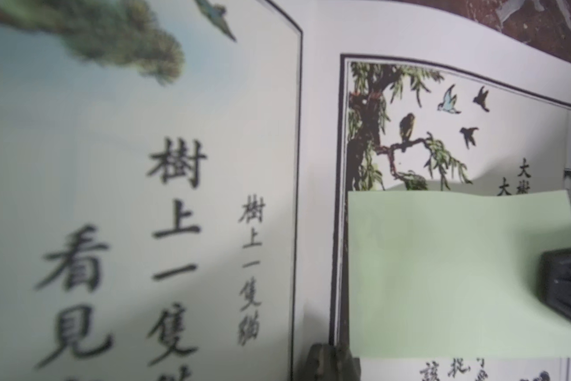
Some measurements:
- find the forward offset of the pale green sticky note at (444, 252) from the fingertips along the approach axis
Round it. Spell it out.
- Two centimetres
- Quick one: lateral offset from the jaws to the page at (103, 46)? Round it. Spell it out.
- Four centimetres to the left
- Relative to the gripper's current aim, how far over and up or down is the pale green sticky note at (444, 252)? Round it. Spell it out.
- Four centimetres to the right / two centimetres up
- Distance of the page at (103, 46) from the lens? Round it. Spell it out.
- Six centimetres
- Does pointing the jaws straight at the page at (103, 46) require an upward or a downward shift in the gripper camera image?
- Up
